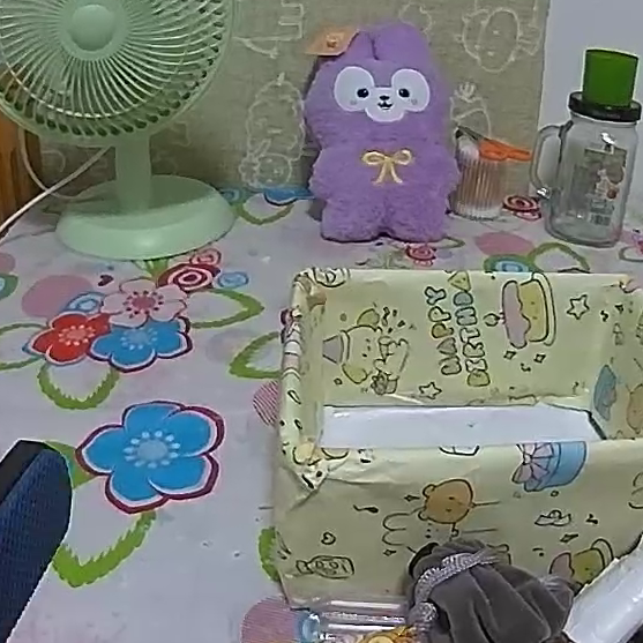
Where would you grab the yellow cartoon-print box near x=524, y=415, its left or right side, to pull it out toward the nearest side edge of the image?
(A) left (B) right
=> B
Suppose a fan blew on the yellow cartoon-print box near x=524, y=415 from the side that faces the centre of the picture. Which way would it get pushed, left or right?
(A) right (B) left
=> A
